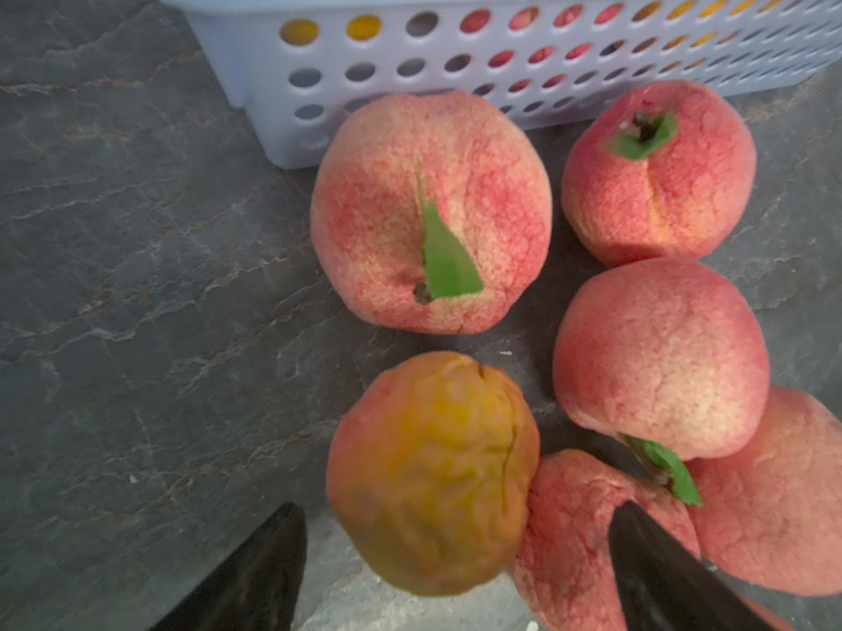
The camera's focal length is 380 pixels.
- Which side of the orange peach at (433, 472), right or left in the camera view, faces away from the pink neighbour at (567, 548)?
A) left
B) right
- A
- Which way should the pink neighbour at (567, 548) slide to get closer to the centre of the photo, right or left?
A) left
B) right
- A
